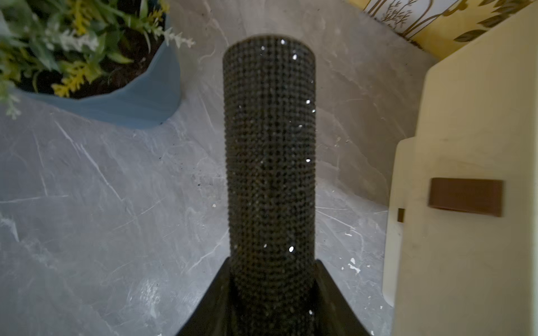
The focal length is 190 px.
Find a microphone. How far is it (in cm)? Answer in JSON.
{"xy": [269, 151], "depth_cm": 6.3}
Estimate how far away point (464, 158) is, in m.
0.13
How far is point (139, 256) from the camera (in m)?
0.24
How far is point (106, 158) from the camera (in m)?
0.24
